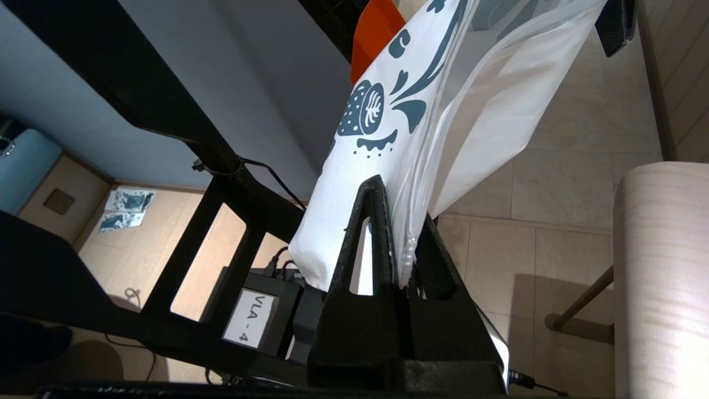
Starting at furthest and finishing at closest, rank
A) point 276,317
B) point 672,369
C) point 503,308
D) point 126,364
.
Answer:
point 126,364 → point 503,308 → point 276,317 → point 672,369

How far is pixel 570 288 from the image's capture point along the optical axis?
987 millimetres

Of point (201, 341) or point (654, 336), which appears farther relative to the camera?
point (654, 336)

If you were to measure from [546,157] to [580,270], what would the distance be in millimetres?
395

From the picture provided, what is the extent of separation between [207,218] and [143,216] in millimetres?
1924

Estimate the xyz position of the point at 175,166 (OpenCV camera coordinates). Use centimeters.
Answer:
(-81.2, -15.5, 161.3)

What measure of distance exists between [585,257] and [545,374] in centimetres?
33.7

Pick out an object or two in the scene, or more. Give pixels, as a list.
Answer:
- bag (388,139)

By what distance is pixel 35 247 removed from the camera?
101 millimetres

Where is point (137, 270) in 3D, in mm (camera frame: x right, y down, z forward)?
(-1010, 323, 1649)

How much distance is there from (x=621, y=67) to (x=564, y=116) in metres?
0.314

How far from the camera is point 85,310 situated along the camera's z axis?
4.42 inches

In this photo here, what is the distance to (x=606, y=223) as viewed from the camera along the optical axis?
38.98 inches

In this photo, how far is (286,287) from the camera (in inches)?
20.34

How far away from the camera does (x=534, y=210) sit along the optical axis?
111.1cm

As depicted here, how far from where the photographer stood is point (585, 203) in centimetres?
103.7

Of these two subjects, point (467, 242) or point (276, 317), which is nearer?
point (276, 317)

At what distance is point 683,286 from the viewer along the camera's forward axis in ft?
1.071
